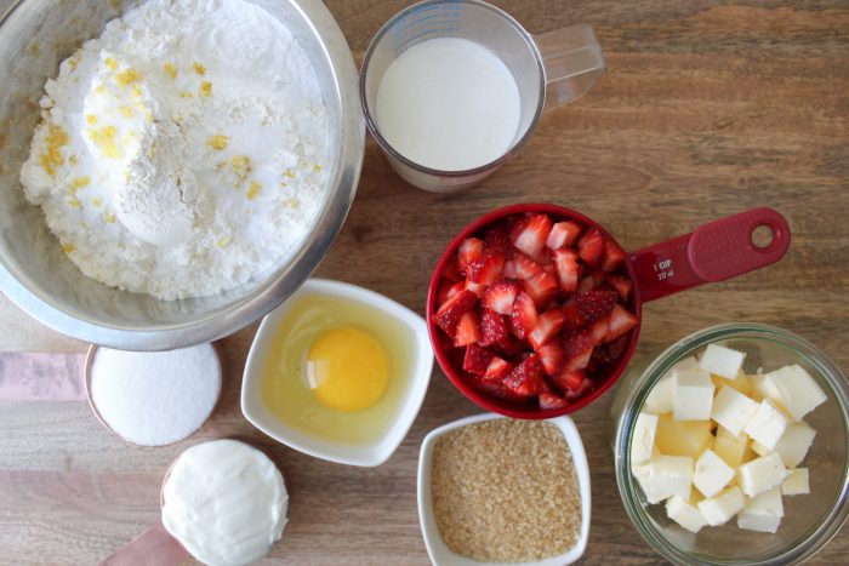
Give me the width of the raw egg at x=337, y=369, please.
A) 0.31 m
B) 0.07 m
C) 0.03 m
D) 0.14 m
B) 0.07 m
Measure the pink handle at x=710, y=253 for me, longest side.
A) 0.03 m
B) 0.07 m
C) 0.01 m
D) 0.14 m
B) 0.07 m
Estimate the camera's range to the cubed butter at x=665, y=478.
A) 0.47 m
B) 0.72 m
A) 0.47 m
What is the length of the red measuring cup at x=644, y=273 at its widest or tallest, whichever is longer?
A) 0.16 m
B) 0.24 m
A) 0.16 m
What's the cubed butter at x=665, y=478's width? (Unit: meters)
0.02 m
